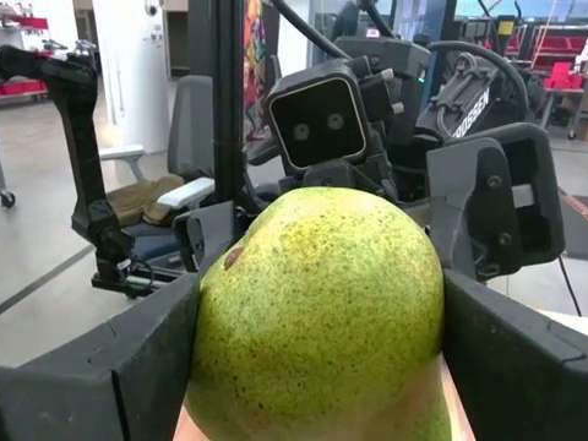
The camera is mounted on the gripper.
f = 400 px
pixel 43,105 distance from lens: 563.7 cm
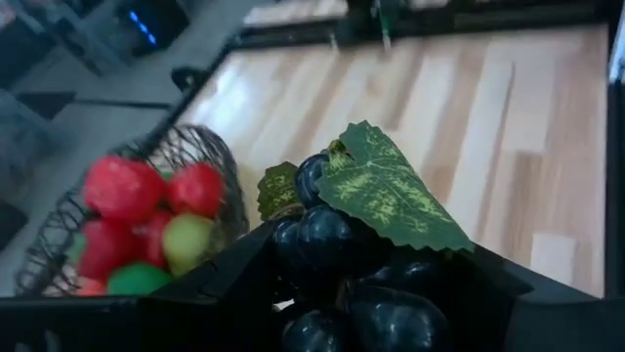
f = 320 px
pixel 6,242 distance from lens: 226.0 cm
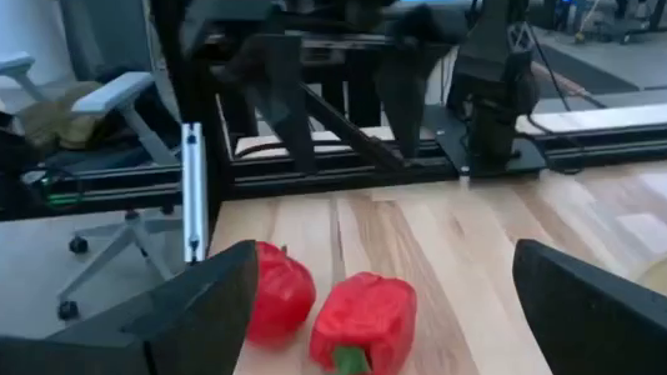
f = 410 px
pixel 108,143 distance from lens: 131.6 cm
